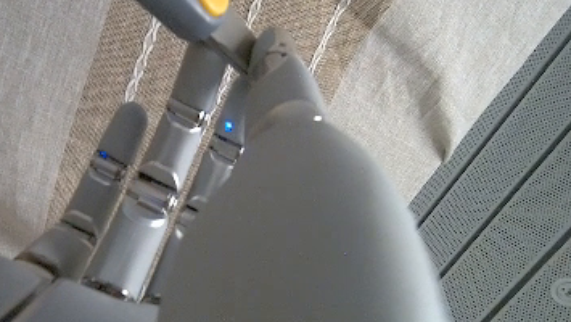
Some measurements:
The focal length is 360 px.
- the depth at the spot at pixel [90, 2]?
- 40.3 cm
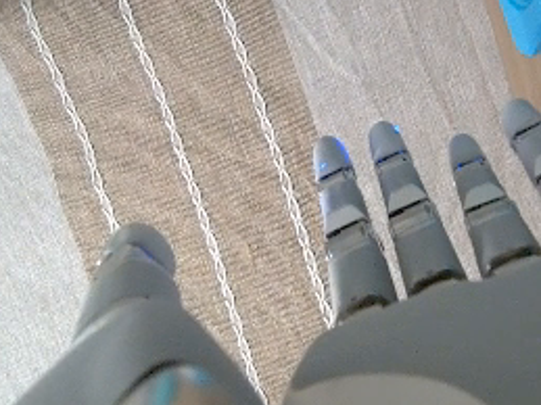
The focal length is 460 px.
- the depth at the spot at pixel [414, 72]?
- 49.3 cm
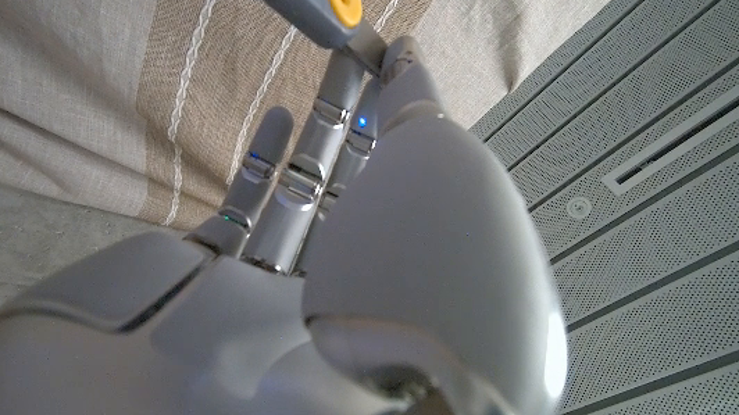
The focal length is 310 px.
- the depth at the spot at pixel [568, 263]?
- 111.4 cm
